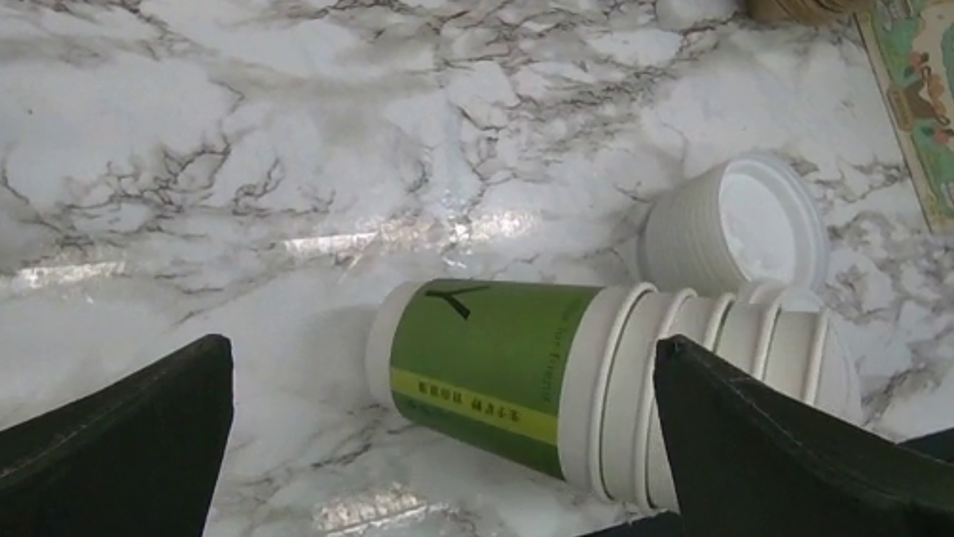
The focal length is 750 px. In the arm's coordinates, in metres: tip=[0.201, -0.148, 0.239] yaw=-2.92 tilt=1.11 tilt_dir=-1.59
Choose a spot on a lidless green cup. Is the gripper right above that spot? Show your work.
Lidless green cup: pixel (497, 365)
Spot straight below the gripper: (251, 376)
Gap right in the image ≈ 0.072 m
Gap up in the image ≈ 0.003 m
Image right, in the arm's axes = (cos(yaw), sin(yaw)) = (cos(-2.92), sin(-2.92)) = (-0.976, -0.220)
Image up, in the arm's axes = (-sin(yaw), cos(yaw)) = (0.220, -0.976)
Move = gap right × image right + gap up × image up = 0.072 × (-0.976, -0.220) + 0.003 × (0.220, -0.976) = (-0.070, -0.019) m
Goal = tip + move = (0.201, -0.148) + (-0.070, -0.019) = (0.131, -0.167) m
Length of the move = √((-0.070)² + (-0.019)²) = 0.073 m
Lined up (within 0.02 m)? 0.073 ≥ 0.02, so no
